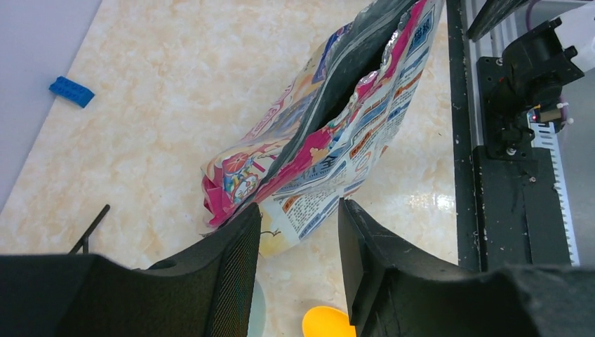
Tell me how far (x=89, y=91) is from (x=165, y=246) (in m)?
0.316

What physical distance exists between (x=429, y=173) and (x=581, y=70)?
0.730ft

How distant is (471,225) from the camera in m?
0.464

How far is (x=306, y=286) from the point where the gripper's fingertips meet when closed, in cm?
31.4

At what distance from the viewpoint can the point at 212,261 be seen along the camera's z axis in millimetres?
77

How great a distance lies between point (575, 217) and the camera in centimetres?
44.8

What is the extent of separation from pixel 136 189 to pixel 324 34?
17.15 inches

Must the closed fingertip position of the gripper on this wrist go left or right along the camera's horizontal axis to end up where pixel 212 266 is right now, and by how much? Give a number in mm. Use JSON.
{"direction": "left", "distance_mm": 22}

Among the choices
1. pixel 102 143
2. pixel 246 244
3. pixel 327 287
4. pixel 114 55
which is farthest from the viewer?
pixel 114 55

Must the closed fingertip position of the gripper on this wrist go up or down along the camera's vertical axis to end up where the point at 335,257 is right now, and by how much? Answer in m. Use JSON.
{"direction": "down", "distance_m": 0.109}

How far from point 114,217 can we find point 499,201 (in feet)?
1.947

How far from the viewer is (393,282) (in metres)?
0.061

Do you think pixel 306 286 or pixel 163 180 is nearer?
pixel 306 286

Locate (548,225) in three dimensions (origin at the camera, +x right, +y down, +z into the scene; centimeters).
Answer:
(36.4, 8.5, 44.4)

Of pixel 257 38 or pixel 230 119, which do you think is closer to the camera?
pixel 230 119

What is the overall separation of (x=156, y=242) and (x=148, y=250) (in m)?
0.016

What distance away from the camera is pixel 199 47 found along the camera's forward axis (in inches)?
22.69

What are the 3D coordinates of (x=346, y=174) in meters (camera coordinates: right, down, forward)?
(0.044, 0.006, 0.299)

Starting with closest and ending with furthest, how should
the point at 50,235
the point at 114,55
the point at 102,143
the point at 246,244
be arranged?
the point at 246,244
the point at 50,235
the point at 102,143
the point at 114,55

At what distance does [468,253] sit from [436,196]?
3.68 inches

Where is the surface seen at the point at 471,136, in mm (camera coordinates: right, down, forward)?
(287, -54, 513)

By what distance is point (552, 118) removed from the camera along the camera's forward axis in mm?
506

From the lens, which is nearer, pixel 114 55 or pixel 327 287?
pixel 327 287

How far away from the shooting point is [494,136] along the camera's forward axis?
490 millimetres

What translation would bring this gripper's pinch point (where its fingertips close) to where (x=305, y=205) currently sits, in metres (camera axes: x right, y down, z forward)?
(0.003, 0.020, 0.177)

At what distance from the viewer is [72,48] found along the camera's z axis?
0.570 meters

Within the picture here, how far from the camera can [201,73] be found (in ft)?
1.822
